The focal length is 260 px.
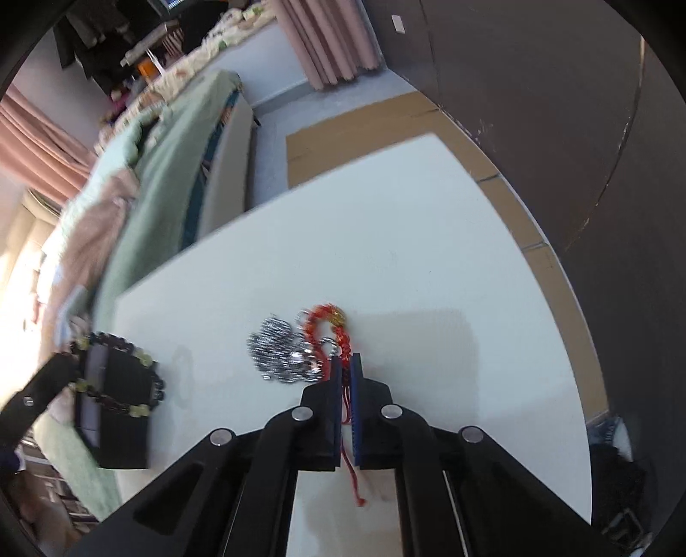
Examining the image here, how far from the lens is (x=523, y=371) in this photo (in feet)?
0.348

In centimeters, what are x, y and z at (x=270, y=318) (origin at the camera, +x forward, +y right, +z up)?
(17.4, -4.9, -1.7)

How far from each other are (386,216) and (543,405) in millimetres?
150

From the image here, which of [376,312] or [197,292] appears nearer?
[376,312]

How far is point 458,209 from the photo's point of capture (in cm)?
15.3

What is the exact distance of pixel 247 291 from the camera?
19.2cm

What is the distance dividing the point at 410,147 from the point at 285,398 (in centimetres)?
20.9

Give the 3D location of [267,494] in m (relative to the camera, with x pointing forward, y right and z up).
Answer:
(0.047, -0.018, -0.047)

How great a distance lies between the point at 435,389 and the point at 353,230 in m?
0.114

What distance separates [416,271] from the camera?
0.149 metres

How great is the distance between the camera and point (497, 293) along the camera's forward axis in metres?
0.126

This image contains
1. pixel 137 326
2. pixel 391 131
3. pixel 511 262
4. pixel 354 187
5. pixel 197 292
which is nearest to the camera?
pixel 511 262

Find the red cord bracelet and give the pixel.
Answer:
[330, 326]

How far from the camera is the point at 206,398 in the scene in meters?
0.171

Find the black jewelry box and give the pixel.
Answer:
(120, 424)

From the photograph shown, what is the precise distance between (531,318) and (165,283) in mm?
322

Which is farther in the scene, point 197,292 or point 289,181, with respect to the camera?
point 289,181

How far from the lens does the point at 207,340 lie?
0.624ft

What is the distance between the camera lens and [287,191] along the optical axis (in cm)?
92.4
